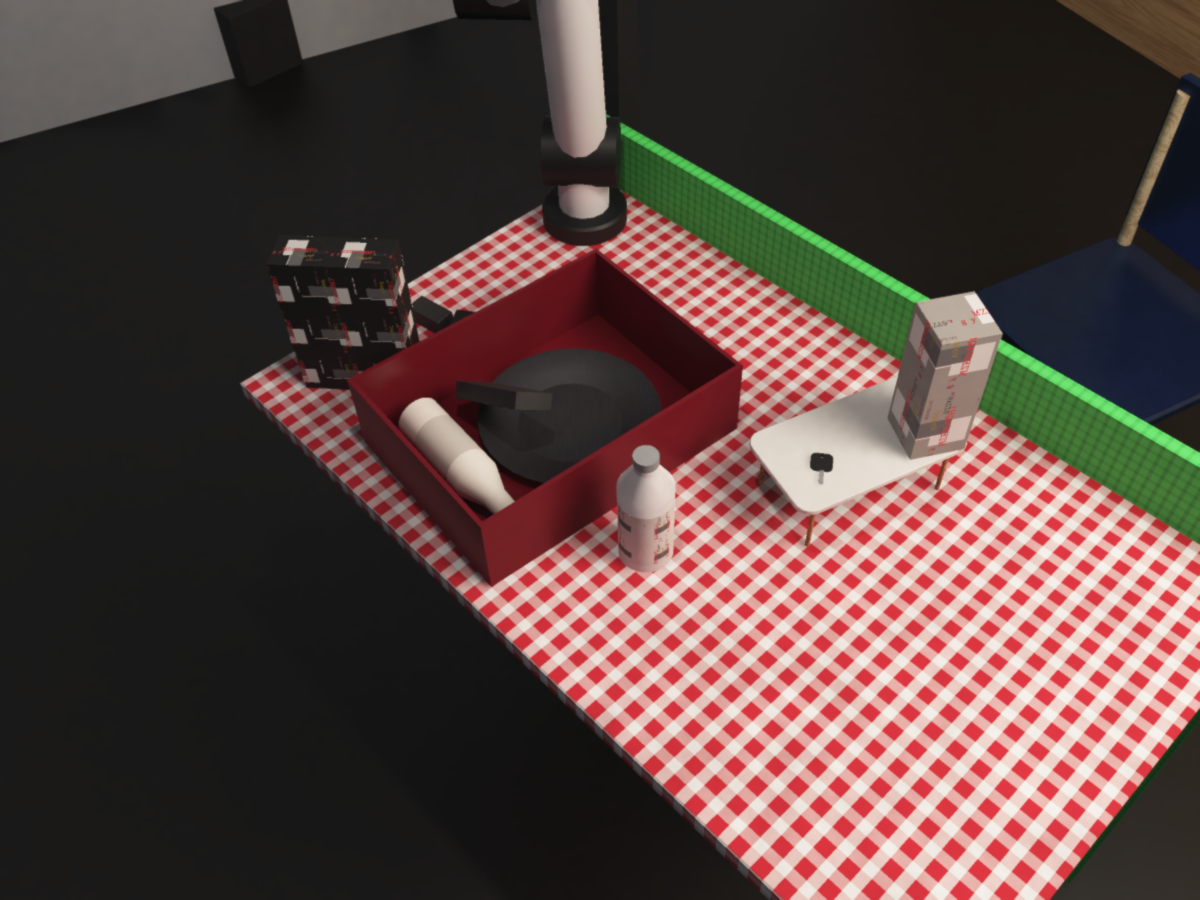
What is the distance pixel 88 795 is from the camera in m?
2.170

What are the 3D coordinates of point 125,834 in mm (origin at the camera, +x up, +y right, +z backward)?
(-719, -887, -2118)

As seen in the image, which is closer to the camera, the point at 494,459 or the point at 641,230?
the point at 494,459

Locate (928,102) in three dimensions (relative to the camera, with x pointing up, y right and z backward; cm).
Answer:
(110.6, 104.6, -360.7)

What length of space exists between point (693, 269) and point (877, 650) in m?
0.690

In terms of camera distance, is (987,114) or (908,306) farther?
(987,114)

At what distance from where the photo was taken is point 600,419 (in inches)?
60.09

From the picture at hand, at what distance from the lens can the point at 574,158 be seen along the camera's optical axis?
167.1 cm

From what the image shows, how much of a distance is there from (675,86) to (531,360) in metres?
2.404

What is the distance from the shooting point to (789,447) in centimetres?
137.8

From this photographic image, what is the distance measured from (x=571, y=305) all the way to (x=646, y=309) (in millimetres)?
128

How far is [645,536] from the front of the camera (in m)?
1.315

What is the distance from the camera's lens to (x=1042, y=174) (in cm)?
334.7

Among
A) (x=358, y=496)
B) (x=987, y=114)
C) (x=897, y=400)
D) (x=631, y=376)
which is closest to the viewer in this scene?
(x=897, y=400)

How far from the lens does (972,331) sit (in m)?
1.224

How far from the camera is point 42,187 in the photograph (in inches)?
135.72

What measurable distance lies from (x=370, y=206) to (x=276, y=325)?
1.761 ft
